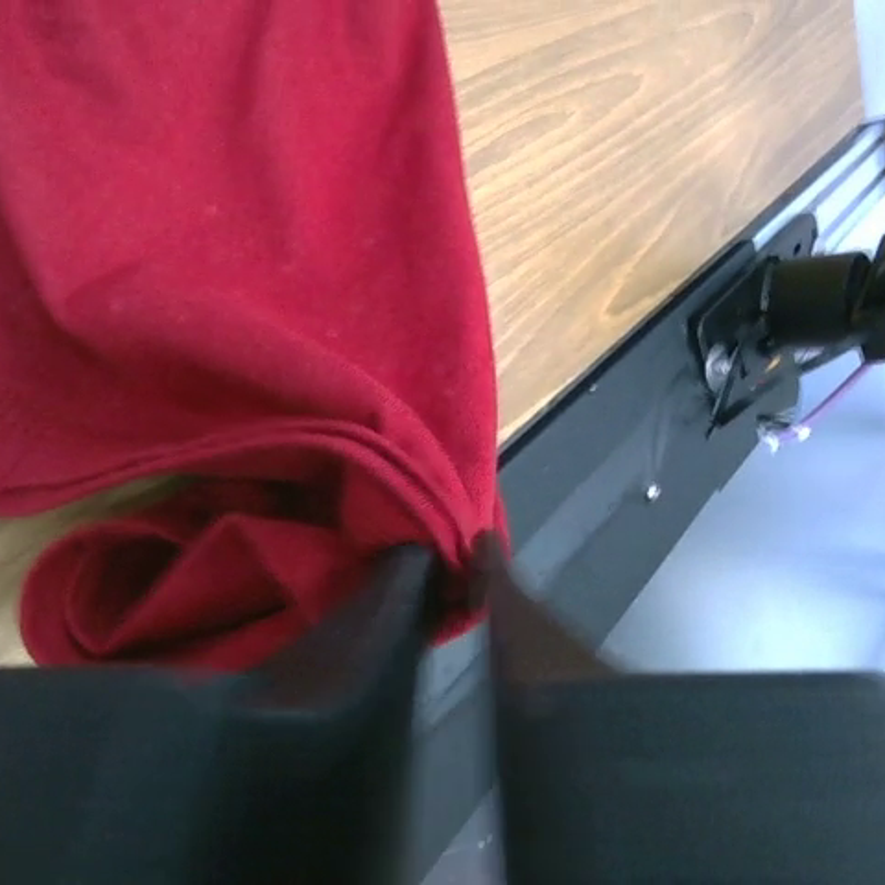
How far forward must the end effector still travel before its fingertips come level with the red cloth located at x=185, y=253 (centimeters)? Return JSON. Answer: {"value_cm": 8.7}
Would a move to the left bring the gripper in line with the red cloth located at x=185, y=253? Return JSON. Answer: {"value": true}
